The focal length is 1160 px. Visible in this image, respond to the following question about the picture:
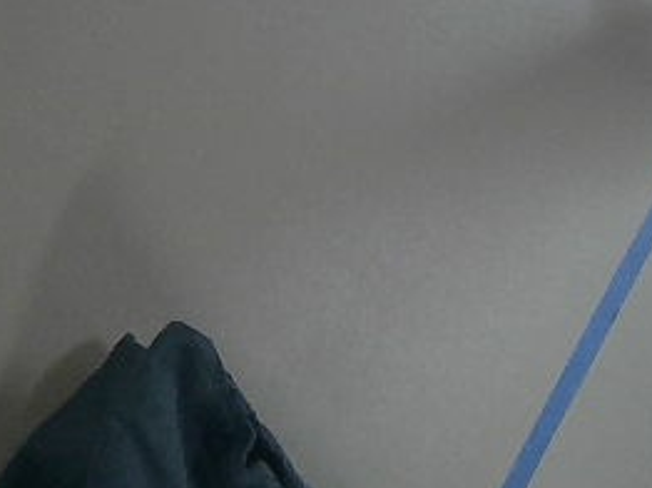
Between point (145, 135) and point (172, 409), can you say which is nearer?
point (172, 409)

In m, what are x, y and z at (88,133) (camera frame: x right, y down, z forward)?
(-0.075, -0.034, 0.369)

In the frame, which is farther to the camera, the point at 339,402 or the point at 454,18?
the point at 454,18

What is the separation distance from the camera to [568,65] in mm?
465

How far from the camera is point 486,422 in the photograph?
42.6cm

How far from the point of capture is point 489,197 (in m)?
0.439

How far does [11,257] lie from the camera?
0.352 metres

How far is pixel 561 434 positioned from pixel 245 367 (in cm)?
13.5

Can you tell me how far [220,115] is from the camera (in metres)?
0.391

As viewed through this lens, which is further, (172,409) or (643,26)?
(643,26)

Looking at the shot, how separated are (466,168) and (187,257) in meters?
0.117

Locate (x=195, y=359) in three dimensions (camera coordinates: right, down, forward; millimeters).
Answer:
(-40, 35, 352)

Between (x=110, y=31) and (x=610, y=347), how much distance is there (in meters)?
0.227

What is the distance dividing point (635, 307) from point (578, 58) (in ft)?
0.334

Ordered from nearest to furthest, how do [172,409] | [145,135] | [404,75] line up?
[172,409] → [145,135] → [404,75]

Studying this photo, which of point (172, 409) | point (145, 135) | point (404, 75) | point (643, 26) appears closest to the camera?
point (172, 409)

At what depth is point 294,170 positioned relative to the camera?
1.317 ft

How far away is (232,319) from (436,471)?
0.096 metres

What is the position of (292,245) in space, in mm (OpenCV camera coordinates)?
(-11, 1, 397)

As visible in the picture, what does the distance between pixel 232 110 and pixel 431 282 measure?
0.313 ft

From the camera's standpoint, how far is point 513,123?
449mm

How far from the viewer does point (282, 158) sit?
0.400m

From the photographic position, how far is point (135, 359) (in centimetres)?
34.8
